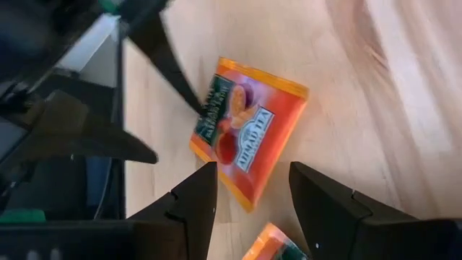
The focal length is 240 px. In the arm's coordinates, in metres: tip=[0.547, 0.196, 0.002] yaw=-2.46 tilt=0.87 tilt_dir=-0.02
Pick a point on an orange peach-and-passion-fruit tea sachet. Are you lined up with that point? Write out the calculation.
Orange peach-and-passion-fruit tea sachet: pixel (255, 102)
Going straight down, the gripper lands at: (257, 170)
Gap right in the image ~ 0.003 m
Gap up in the image ~ 0.031 m
Image right, in the arm's axes = (cos(yaw), sin(yaw)) = (cos(-2.46), sin(-2.46)) = (-0.777, -0.630)
Image up, in the arm's axes = (-sin(yaw), cos(yaw)) = (0.630, -0.777)
Move = gap right * image right + gap up * image up = 0.003 * (-0.777, -0.630) + 0.031 * (0.630, -0.777) = (0.017, -0.026) m
Target = tip + move = (0.547, 0.196) + (0.017, -0.026) = (0.564, 0.170) m
Length of the move = sqrt(0.017**2 + (-0.026)**2) = 0.031 m
Lined up (within 0.02 m)? 0.031 >= 0.02, so no
